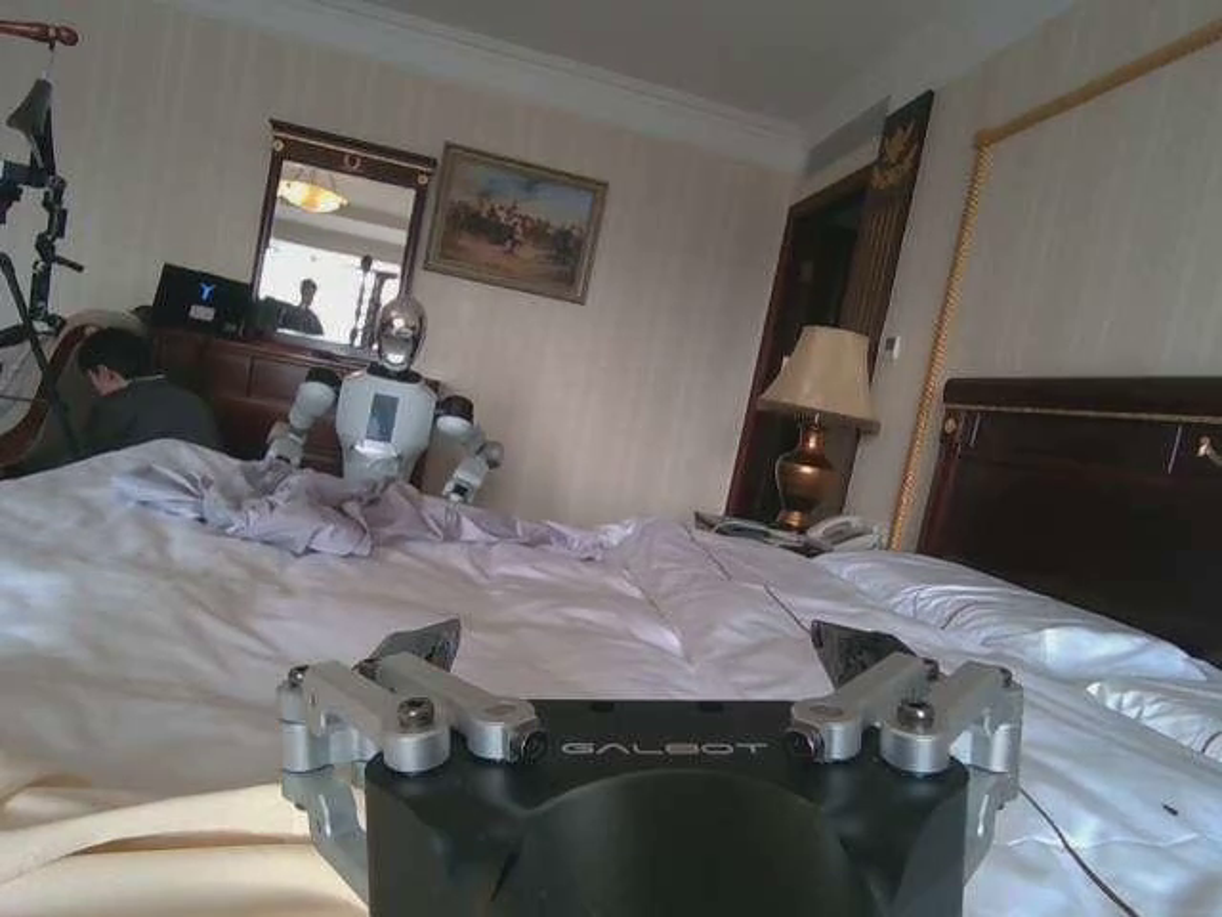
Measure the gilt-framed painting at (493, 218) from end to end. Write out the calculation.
Real size ≈ 79.4 cm
Endpoints: (436, 206), (597, 241)
Size in pixels = √((597 − 436)² + (241 − 206)²) = 165 px
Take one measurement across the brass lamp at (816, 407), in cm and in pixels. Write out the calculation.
Real size ≈ 60.6 cm
Endpoints: (809, 327), (825, 498)
Size in pixels = √((825 − 809)² + (498 − 327)²) = 172 px
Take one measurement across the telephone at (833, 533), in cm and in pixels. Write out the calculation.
Real size ≈ 22.8 cm
Endpoints: (806, 533), (881, 533)
Size in pixels = 881 − 806 = 75 px
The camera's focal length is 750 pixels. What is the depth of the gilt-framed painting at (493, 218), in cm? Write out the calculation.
Distance from the camera = focal length × real size ÷ size in pixels = 750 × 79.4 ÷ 165 = 360.9 cm
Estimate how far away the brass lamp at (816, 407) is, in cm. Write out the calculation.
Distance from the camera = focal length × real size ÷ size in pixels = 750 × 60.6 ÷ 172 = 264.2 cm
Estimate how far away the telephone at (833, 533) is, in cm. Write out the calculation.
Distance from the camera = focal length × real size ÷ size in pixels = 750 × 22.8 ÷ 75 = 228.0 cm
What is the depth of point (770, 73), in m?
3.33
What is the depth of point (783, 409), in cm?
259.4
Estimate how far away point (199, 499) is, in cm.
118.1
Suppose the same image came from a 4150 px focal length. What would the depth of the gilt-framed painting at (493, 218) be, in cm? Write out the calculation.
Distance from the camera = focal length × real size ÷ size in pixels = 4150 × 79.4 ÷ 165 = 1997.0 cm
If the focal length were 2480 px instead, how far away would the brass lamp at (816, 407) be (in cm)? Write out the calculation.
Distance from the camera = focal length × real size ÷ size in pixels = 2480 × 60.6 ÷ 172 = 873.8 cm
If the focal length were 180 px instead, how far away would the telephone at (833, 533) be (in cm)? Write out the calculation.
Distance from the camera = focal length × real size ÷ size in pixels = 180 × 22.8 ÷ 75 = 54.7 cm
